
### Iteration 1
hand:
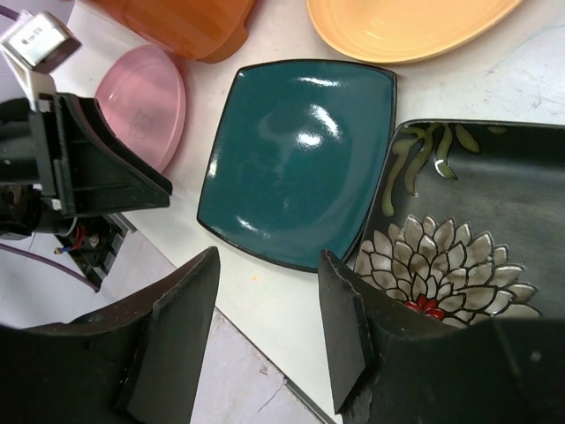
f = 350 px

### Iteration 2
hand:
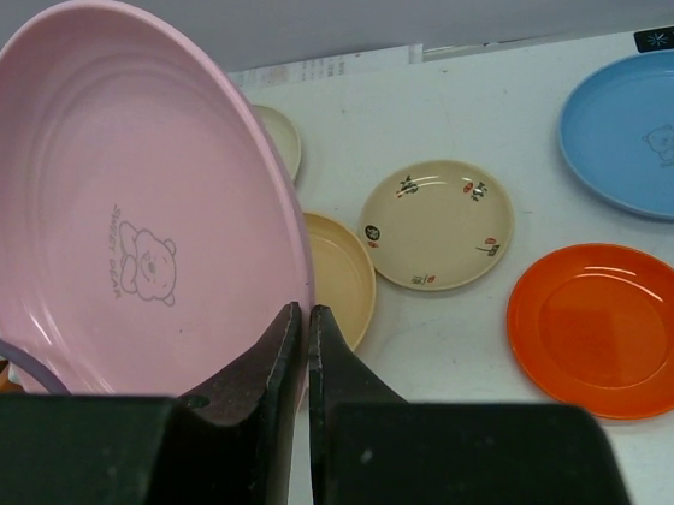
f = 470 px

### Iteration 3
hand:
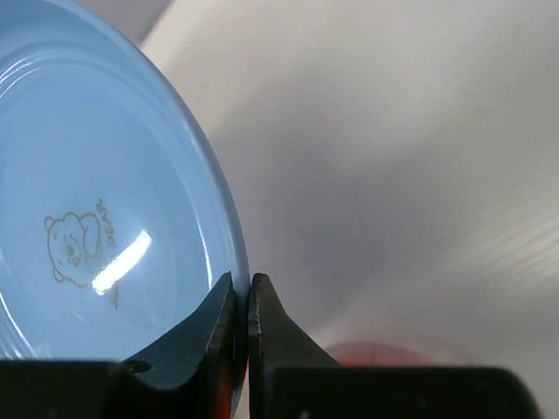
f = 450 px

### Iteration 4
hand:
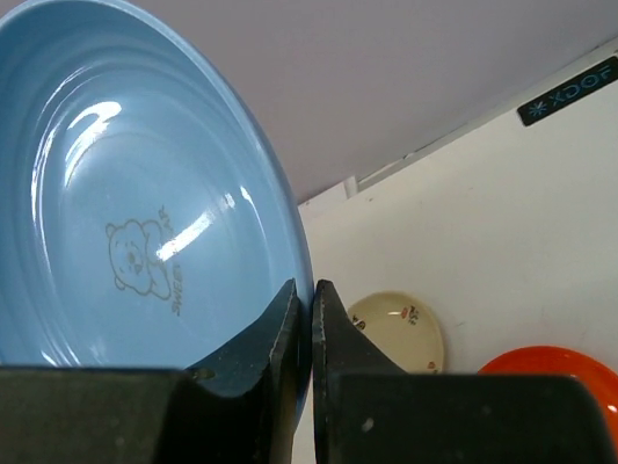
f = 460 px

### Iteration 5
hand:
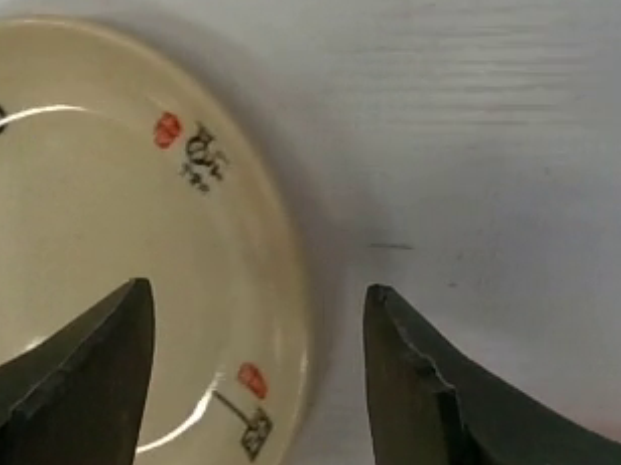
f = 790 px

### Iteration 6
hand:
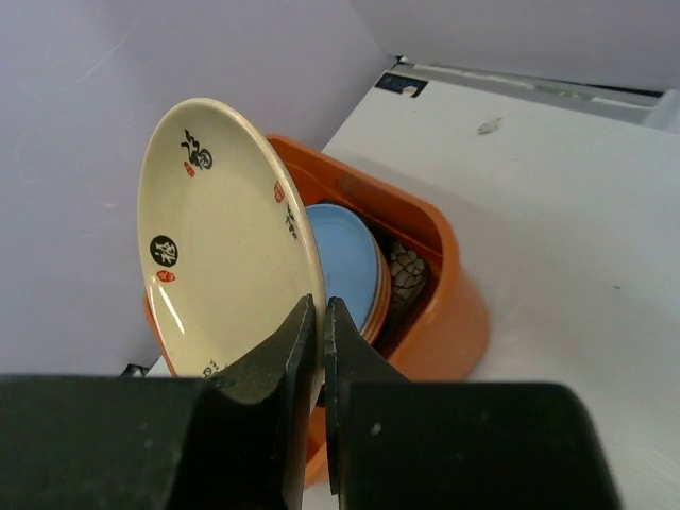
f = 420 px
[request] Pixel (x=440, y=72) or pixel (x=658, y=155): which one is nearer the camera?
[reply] pixel (x=658, y=155)
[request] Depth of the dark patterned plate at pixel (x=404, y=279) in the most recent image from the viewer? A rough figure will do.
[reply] 0.44 m
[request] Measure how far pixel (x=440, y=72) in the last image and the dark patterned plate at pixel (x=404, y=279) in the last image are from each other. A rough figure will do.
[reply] 0.40 m
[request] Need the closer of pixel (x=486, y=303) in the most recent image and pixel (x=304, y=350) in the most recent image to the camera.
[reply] pixel (x=304, y=350) in the most recent image
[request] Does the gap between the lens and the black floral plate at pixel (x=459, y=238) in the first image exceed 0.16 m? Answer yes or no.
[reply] yes
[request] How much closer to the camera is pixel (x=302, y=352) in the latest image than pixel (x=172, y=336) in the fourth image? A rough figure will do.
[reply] 0.09 m
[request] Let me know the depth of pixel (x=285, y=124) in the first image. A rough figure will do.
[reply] 0.33 m
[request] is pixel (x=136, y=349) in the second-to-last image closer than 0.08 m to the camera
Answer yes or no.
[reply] no
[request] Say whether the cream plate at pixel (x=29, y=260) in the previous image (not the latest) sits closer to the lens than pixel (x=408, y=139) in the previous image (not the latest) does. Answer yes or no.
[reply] no
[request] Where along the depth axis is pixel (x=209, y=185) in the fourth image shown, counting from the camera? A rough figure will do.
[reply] 0.17 m
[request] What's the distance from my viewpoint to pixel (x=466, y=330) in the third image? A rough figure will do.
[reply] 0.19 m
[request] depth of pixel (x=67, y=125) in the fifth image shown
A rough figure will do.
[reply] 0.21 m
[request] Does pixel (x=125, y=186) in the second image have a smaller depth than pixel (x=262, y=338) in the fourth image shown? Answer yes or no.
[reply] no
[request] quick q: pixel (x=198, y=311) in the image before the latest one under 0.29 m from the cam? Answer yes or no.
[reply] yes
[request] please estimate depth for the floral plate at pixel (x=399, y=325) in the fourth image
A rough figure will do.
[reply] 0.49 m
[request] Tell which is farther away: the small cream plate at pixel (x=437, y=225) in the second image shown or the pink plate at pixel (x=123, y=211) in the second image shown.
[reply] the small cream plate
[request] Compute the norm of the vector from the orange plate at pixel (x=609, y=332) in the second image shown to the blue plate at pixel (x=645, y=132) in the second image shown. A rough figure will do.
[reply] 0.22 m
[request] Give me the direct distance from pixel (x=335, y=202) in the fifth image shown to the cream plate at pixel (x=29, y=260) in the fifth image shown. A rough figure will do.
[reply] 0.09 m
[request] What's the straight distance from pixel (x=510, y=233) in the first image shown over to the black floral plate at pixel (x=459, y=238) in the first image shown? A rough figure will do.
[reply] 0.03 m
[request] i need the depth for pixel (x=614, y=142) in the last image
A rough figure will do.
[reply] 0.44 m
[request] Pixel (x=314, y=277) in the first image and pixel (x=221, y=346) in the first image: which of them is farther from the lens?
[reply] pixel (x=221, y=346) in the first image
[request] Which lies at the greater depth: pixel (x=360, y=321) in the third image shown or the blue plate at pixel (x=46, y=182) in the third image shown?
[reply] pixel (x=360, y=321) in the third image shown
